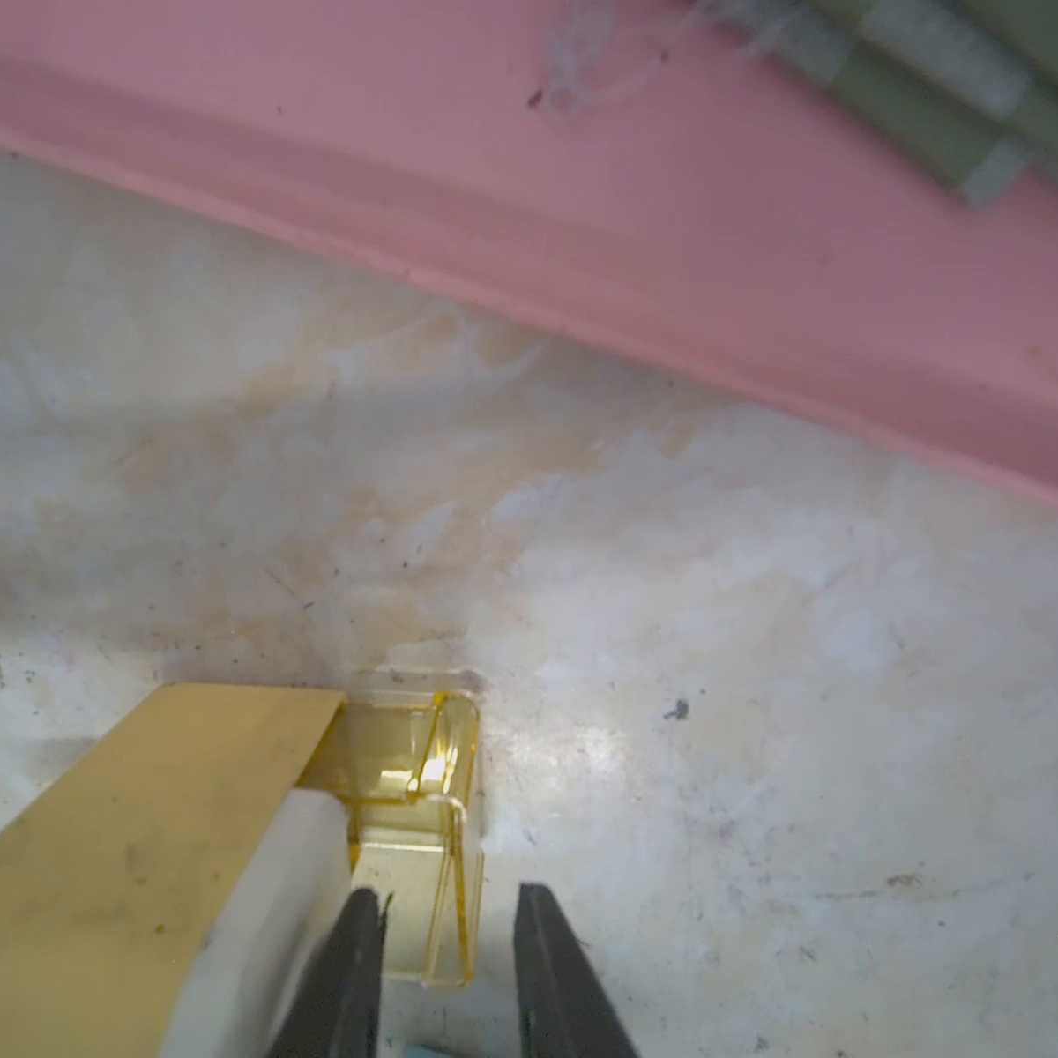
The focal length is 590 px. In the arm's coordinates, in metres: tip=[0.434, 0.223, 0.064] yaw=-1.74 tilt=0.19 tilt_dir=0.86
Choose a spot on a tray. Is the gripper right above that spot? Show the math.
Tray: at (422, 759)
Where the gripper would land: (491, 704)
Offset right in the picture ≈ -0.013 m
Offset up in the picture ≈ -0.007 m
Picture right, in the arm's axes = (cos(yaw), sin(yaw)) = (cos(-1.74), sin(-1.74)) = (-0.168, -0.986)
Picture up, in the arm's axes = (-sin(yaw), cos(yaw)) = (0.986, -0.168)
Move = offset right · picture right + offset up · picture up = -0.013 · (-0.168, -0.986) + (-0.007) · (0.986, -0.168) = (-0.005, 0.014) m
Target = tip + move = (0.434, 0.223) + (-0.005, 0.014) = (0.429, 0.237) m
Distance to move = √((-0.005)² + 0.014²) = 0.015 m
Lined up (within 0.02 m)? 0.015 < 0.02, so yes
